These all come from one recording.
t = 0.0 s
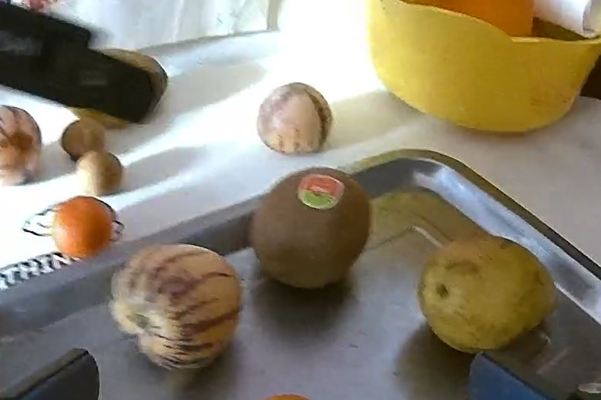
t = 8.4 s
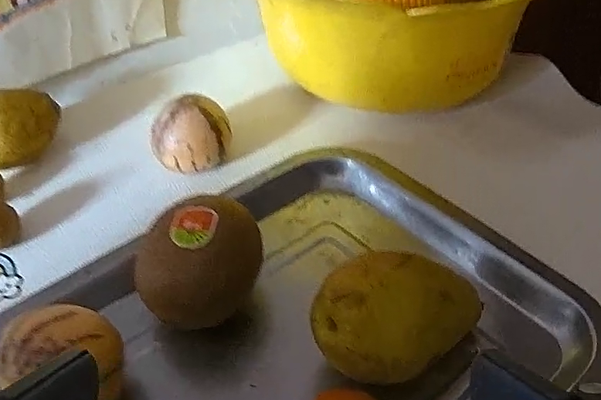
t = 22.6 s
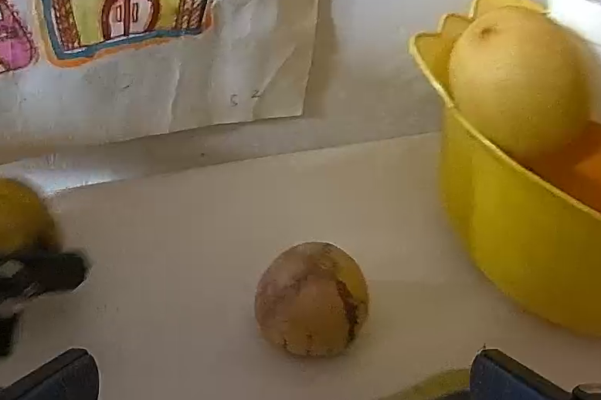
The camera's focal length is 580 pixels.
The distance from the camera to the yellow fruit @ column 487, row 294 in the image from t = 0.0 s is 22 centimetres.
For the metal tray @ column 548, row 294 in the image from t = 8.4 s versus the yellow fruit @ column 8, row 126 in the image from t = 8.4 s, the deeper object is the yellow fruit.
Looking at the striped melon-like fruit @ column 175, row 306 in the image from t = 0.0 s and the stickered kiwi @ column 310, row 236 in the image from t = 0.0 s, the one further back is the stickered kiwi.
